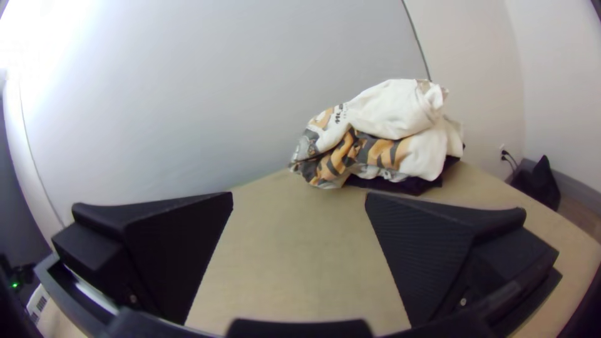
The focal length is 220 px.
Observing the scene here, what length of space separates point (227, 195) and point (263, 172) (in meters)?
0.531

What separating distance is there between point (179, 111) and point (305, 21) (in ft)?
1.457

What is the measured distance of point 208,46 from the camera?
52.0cm

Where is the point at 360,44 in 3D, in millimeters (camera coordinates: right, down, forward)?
(179, -302, 586)

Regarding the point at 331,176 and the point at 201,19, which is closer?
the point at 331,176

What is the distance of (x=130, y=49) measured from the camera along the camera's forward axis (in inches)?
18.43

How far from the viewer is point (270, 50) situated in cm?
55.3

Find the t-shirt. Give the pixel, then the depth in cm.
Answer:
(400,119), 24.9 cm

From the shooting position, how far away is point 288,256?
0.263 m

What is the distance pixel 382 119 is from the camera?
284 mm

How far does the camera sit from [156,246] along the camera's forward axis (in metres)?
0.049

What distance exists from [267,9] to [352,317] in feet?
2.223

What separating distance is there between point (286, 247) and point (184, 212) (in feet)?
0.825

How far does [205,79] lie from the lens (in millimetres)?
540

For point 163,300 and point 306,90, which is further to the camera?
point 306,90

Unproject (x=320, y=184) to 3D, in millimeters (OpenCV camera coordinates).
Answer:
(32, 67, 347)

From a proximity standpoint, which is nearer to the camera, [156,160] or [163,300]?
[163,300]

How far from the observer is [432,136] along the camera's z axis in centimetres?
23.7
